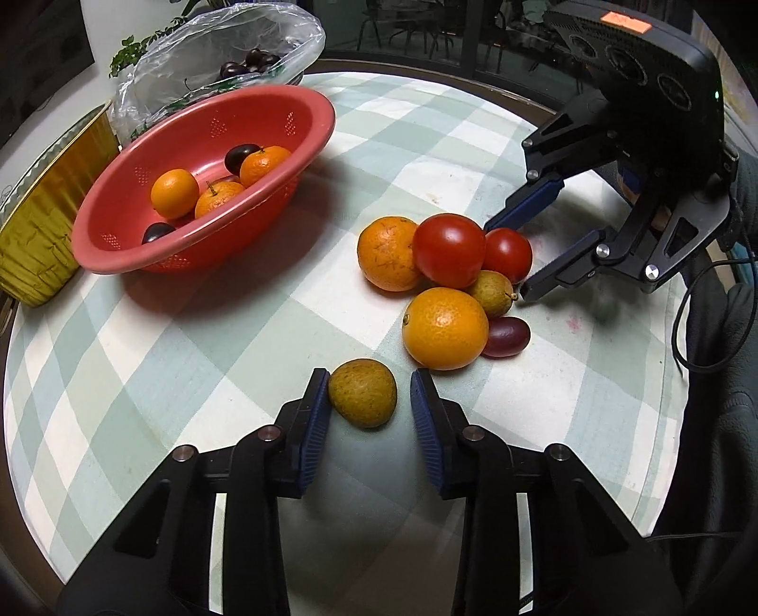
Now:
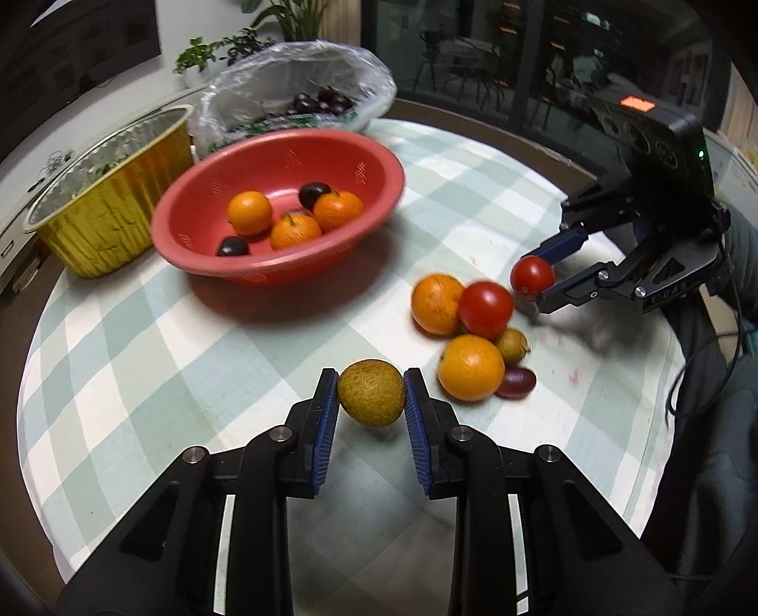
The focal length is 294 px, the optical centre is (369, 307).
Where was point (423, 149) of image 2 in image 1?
[365, 94]
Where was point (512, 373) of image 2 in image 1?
[498, 327]
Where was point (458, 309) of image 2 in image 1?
[415, 256]
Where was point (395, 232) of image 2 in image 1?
[337, 181]
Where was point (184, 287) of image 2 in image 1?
[118, 291]
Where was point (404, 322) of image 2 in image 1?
[356, 283]
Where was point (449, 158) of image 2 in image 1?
[395, 98]
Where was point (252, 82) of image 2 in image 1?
[173, 61]
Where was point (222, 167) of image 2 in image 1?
[143, 153]
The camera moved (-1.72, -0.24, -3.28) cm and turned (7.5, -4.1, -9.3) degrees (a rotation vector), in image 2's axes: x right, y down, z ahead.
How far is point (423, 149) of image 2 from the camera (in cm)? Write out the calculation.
Match in image 1: (365, 94)
Lens distortion: too large to triangulate
Depth by eye ~ 35.0 cm
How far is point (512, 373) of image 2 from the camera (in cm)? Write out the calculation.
Match in image 1: (498, 327)
Lens distortion: too large to triangulate
Depth by eye ~ 15.2 cm
